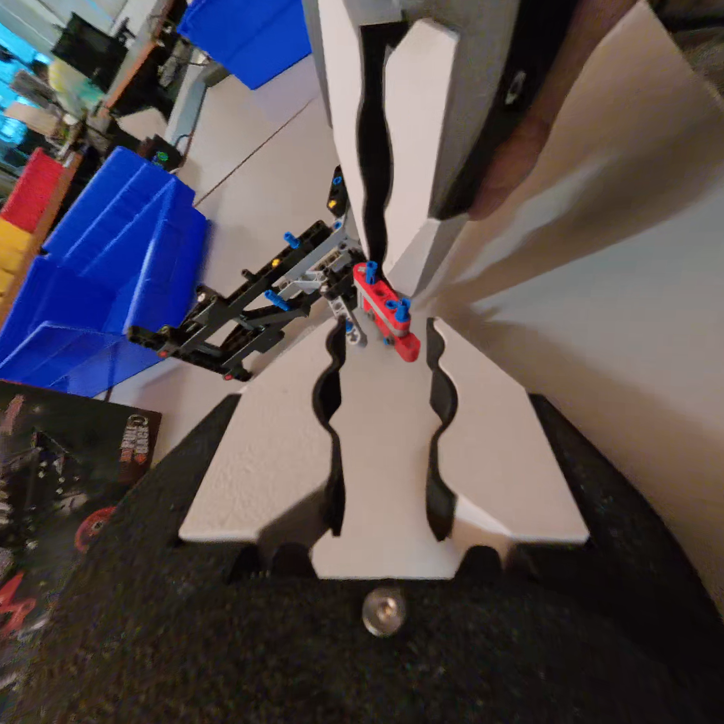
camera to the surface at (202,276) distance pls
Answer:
41.6 cm.
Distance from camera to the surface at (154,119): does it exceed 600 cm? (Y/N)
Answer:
N.
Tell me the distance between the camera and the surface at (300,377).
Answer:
10.2 cm.
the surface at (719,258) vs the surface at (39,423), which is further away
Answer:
The surface at (39,423).
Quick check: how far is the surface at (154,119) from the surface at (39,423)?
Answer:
330.8 cm.
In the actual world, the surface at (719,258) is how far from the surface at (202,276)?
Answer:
42.6 cm.
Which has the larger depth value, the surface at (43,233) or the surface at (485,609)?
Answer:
The surface at (43,233).
